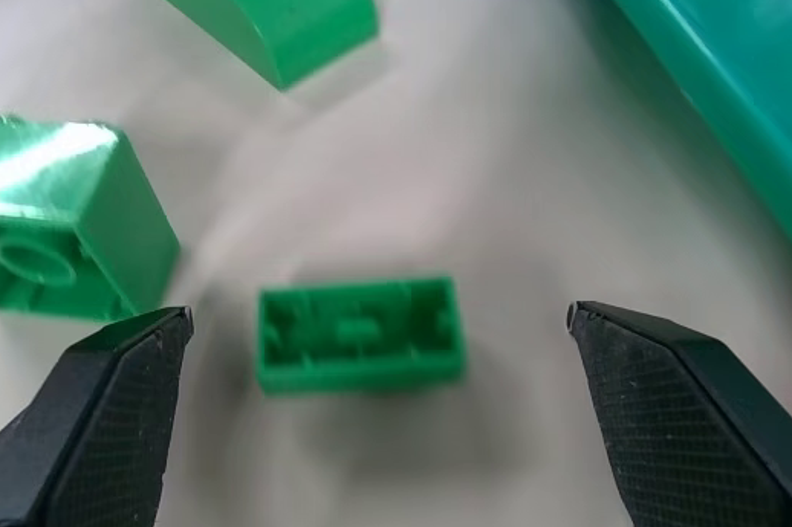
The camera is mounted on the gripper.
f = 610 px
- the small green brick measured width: 0.018 m
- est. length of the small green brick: 0.033 m
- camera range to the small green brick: 0.101 m
